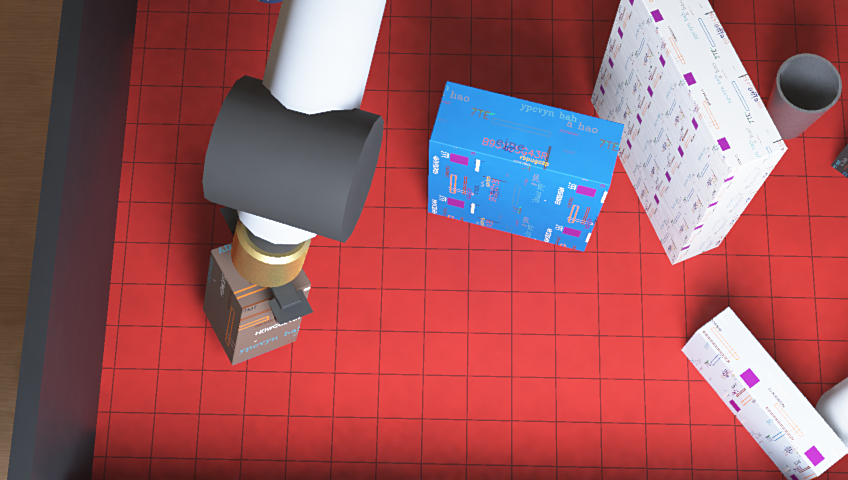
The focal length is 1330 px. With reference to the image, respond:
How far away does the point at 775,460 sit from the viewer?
1325 millimetres

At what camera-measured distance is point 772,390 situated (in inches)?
50.01

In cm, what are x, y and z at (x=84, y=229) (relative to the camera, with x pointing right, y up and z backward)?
(-32.8, 1.0, -128.0)

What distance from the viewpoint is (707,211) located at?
1237 mm

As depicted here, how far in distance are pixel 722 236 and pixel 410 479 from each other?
405 millimetres

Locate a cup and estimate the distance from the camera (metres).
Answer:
[804,91], 1.424 metres

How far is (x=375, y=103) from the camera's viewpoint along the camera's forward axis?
4.769 ft

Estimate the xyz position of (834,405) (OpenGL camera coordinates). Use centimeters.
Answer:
(39.7, -16.0, -128.3)

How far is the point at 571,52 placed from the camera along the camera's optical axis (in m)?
1.47

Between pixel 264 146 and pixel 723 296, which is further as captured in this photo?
pixel 723 296

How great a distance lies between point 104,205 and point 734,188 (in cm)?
62.8

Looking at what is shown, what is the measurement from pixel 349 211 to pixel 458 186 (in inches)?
10.16

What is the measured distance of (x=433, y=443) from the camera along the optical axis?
1.34 m

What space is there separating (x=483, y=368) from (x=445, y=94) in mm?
299

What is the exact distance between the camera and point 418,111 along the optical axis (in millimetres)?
1451

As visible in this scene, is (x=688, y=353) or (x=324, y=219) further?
(x=688, y=353)

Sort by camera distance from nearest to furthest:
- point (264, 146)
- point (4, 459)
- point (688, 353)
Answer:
point (264, 146) < point (688, 353) < point (4, 459)

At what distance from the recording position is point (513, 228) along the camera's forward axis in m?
1.39
